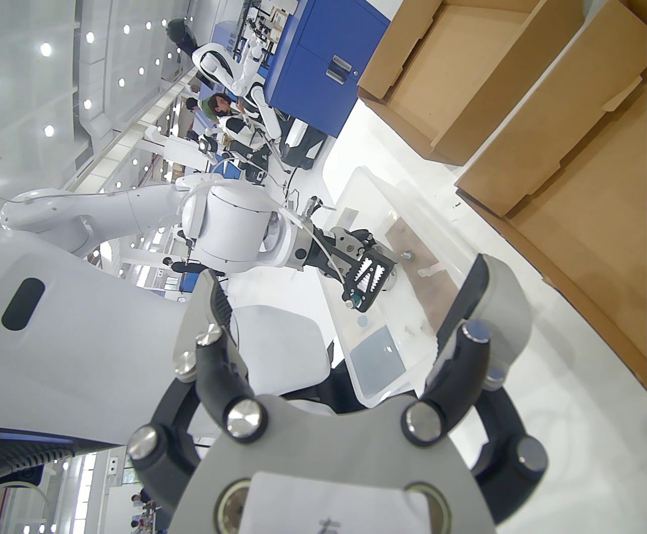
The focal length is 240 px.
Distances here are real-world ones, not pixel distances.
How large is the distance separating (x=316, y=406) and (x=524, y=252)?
445mm

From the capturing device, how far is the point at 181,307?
0.415 meters

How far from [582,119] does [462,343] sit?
0.912 feet

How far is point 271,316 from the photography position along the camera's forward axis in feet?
1.591

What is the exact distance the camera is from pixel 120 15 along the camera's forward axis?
3676 millimetres

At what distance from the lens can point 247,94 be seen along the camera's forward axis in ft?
6.809

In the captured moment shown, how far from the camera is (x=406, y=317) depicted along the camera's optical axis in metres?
0.372

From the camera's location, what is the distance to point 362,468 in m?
0.049

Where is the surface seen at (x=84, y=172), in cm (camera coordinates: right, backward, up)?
(-433.7, -387.7, 150.3)

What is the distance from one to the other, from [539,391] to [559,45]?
0.375m

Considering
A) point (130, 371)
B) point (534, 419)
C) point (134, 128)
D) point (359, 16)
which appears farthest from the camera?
point (134, 128)

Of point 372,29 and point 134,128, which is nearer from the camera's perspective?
point 372,29

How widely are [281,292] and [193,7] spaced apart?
648.4cm

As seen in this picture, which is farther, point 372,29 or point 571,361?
point 372,29

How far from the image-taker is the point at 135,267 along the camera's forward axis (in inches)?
180.83

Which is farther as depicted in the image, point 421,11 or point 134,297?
point 421,11

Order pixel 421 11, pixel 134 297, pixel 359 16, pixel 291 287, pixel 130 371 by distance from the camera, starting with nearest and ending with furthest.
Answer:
pixel 130 371 → pixel 134 297 → pixel 421 11 → pixel 359 16 → pixel 291 287

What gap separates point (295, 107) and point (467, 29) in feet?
3.160

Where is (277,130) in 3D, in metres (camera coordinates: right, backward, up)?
(-0.425, -1.953, 1.040)

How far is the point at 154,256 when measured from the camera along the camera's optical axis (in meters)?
4.703

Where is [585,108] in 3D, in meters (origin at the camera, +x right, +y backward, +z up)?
(0.231, -0.198, 0.134)

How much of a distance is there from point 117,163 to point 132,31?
8.526 feet

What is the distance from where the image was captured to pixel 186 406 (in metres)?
0.077
